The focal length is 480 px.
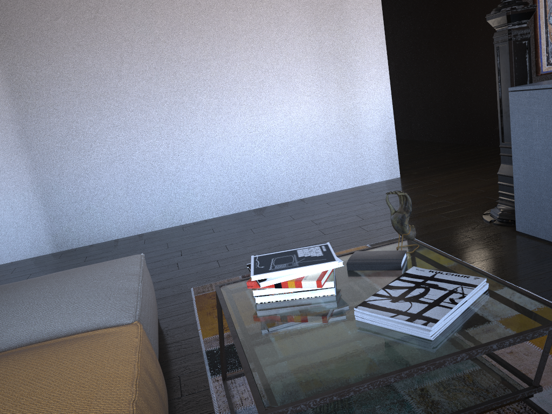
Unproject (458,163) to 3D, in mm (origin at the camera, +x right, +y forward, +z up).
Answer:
(1946, 5099, 496)

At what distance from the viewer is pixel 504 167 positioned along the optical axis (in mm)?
3041

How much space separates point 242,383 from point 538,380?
997mm

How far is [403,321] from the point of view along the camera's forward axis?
1143 mm

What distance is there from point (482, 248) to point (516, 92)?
2.83ft

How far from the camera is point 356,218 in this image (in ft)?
12.2

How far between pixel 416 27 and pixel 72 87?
15.9 feet

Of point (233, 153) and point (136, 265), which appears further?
point (233, 153)

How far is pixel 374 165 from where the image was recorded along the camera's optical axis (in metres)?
4.83

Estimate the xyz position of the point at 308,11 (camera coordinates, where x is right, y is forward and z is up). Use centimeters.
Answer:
(30, 438, 183)

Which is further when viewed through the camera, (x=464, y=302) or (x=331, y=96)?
(x=331, y=96)

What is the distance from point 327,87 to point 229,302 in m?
3.45

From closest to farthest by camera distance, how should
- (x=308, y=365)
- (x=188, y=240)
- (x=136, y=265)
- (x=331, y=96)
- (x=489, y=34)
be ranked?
1. (x=308, y=365)
2. (x=136, y=265)
3. (x=188, y=240)
4. (x=331, y=96)
5. (x=489, y=34)

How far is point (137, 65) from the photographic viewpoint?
4.12 meters

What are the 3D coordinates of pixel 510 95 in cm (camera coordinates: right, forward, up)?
(129, 262, 63)

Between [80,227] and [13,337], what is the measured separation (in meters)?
2.79

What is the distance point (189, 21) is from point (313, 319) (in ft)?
11.7

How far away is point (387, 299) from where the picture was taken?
1266 millimetres

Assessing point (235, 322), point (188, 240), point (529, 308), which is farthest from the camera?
point (188, 240)

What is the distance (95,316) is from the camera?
169cm

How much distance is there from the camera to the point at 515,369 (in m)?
1.24

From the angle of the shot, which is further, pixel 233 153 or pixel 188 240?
pixel 233 153

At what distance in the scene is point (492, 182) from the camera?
4.07m
